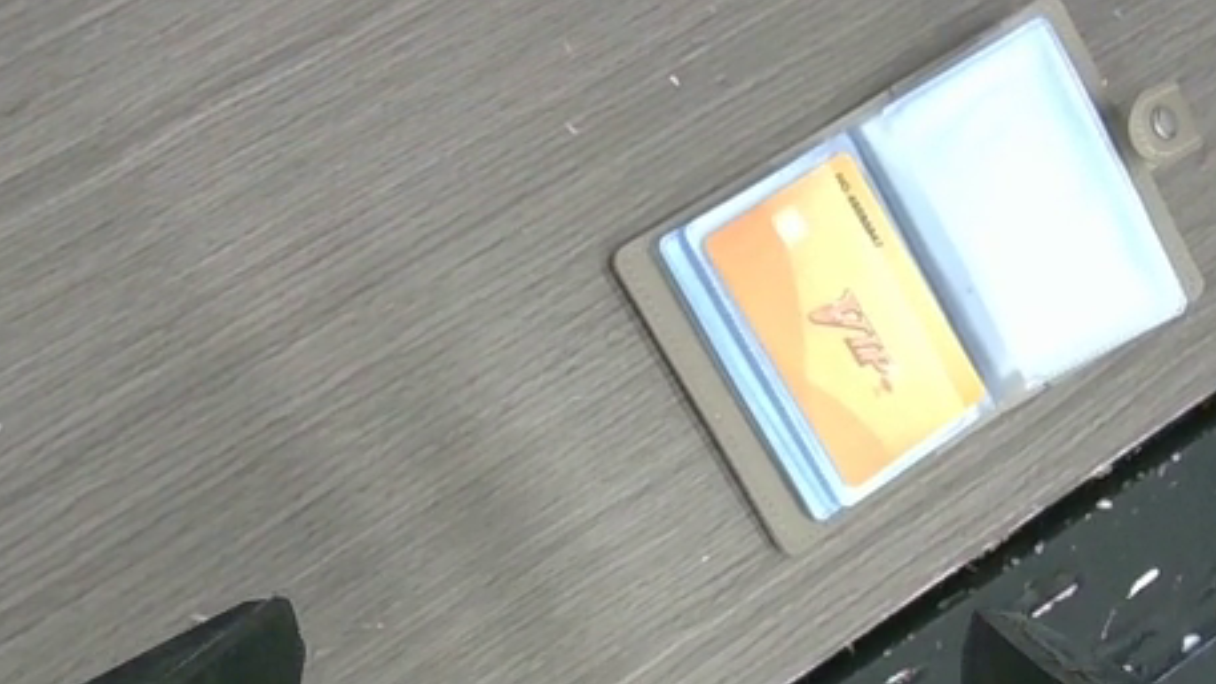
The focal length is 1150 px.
<question>Depth of the card holder from the viewer (cm)? Just the number.</question>
<answer>34.6</answer>
<question>20 centimetres wide hole, the card holder pass or not</question>
<answer>yes</answer>
<question>Estimate the distance from the camera to the orange-tan card. Use cm. Just the number.</question>
<answer>33.5</answer>
<question>In actual size, not how it looks in the picture, is the card holder or the orange-tan card bigger?</question>
<answer>card holder</answer>
<question>Estimate, in the real 3D scene, the distance from the orange-tan card at (810, 256) to the card holder at (943, 254). Use cm. Just the number.</question>
<answer>4.3</answer>
